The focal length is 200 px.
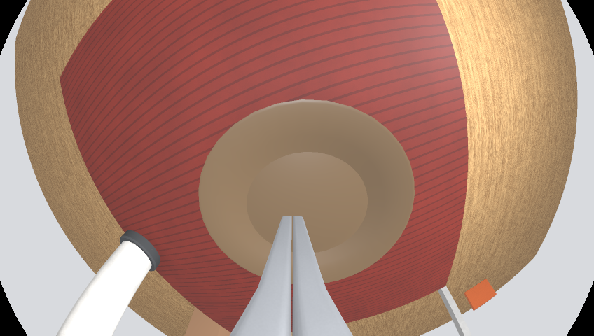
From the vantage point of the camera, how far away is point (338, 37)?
15.4 cm

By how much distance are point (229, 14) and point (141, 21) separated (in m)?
0.123

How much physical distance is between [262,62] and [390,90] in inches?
4.98

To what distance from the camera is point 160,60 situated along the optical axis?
0.518 feet

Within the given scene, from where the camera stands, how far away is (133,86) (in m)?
0.167

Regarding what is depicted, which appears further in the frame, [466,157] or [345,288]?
[345,288]

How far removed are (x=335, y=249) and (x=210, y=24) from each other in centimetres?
30.0

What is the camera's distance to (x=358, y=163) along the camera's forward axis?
0.638 ft

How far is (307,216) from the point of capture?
0.223 m

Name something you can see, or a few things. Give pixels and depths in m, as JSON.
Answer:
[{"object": "plate", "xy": [309, 181], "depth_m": 0.205}]

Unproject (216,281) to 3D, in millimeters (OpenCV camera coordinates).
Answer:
(-142, 199, 289)

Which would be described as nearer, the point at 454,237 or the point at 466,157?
the point at 466,157

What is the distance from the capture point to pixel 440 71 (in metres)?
0.158

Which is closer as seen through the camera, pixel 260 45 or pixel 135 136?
pixel 260 45

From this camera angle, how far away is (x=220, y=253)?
25.8cm

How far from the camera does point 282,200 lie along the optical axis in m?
0.215

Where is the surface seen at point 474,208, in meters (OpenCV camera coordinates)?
(1.477, 0.335, 1.152)

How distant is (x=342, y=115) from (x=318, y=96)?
0.102 feet
